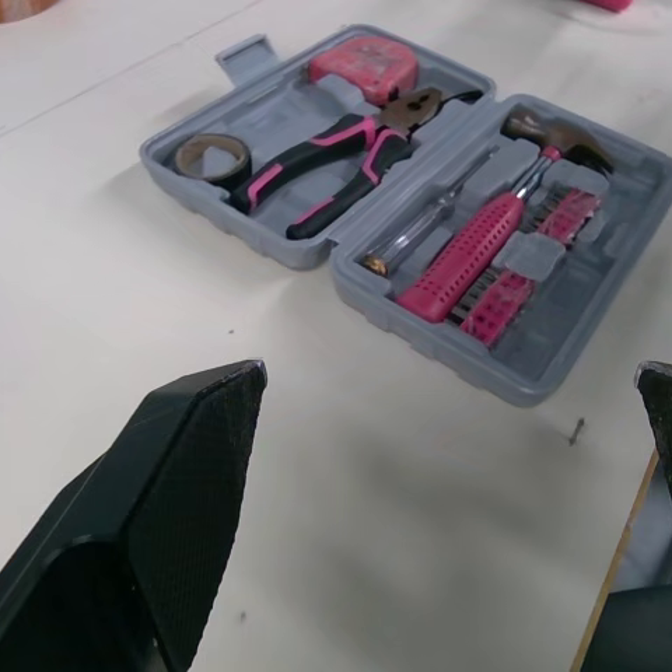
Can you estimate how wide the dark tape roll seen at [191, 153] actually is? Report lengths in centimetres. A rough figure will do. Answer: 4 cm
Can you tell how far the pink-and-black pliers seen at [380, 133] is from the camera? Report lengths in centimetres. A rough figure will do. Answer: 32 cm
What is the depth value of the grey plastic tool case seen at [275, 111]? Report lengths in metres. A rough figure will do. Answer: 0.33 m
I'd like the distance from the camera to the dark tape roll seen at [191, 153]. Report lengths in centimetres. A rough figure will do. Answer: 30 cm
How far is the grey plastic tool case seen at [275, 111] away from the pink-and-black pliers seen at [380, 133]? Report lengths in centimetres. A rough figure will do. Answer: 7 cm
